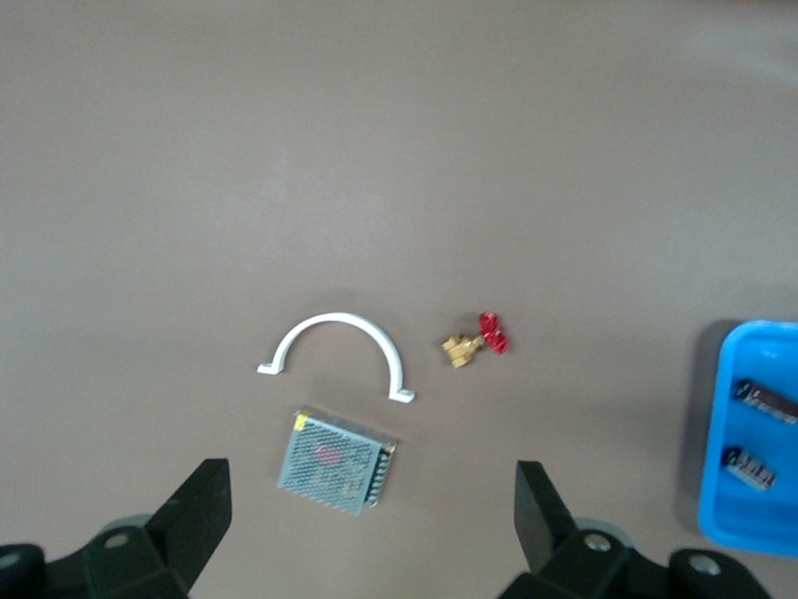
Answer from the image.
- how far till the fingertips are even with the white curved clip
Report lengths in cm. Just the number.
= 42.4
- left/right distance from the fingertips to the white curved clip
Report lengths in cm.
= right by 0.2
